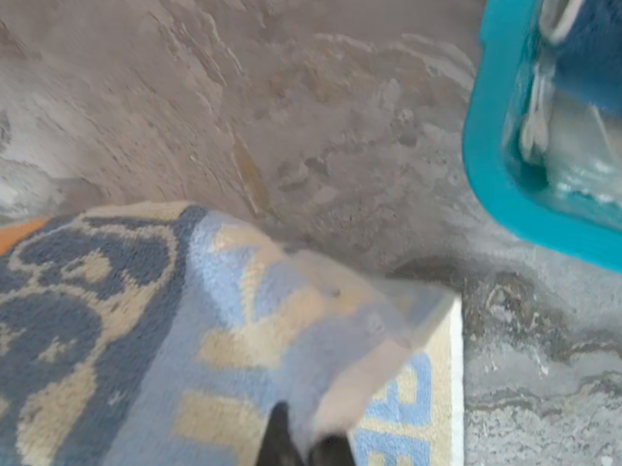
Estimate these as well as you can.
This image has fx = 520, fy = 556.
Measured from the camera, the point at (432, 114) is 12 in away.
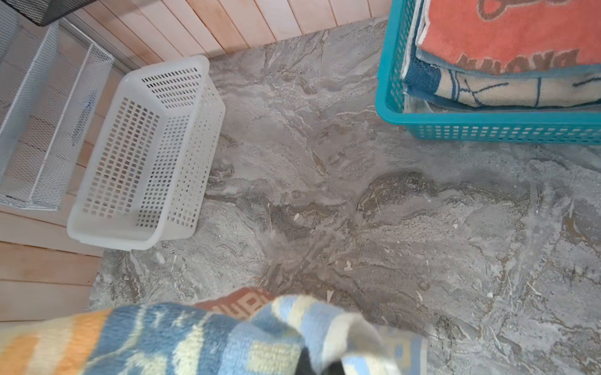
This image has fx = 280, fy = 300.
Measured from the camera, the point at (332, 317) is 4 in away.
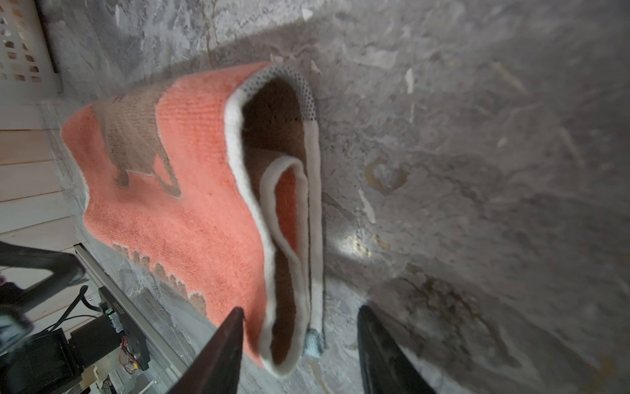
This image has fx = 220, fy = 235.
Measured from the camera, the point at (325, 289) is 4 in away.
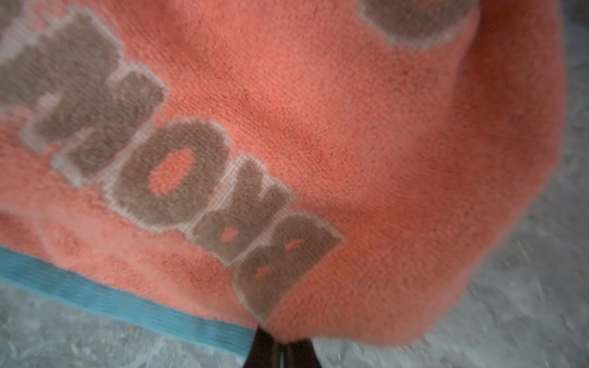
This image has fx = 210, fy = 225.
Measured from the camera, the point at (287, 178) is 3 in away.
